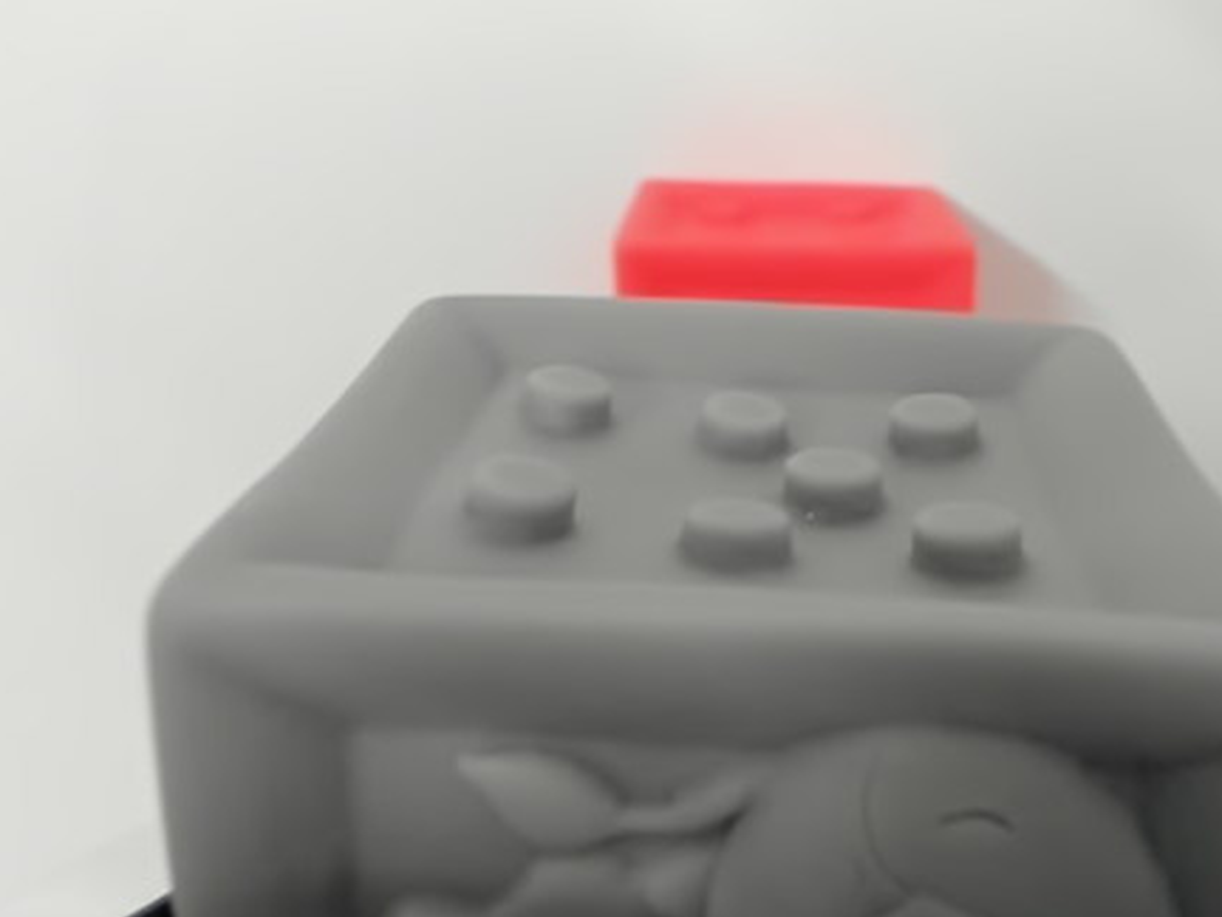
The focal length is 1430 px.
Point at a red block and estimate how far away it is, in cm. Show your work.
Pixel: (762, 241)
Endpoints: (618, 234), (974, 250)
Size in pixels = √((974 - 618)² + (250 - 234)²) = 356 px
True size ≈ 5.3 cm
Depth = focal length × true size / size in pixels = 1430 × 5.3 / 356 = 21.3 cm
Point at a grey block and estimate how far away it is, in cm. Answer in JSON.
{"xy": [674, 663], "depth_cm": 6.7}
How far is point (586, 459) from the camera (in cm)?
8.6
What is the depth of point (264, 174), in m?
0.26
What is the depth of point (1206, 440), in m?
0.27
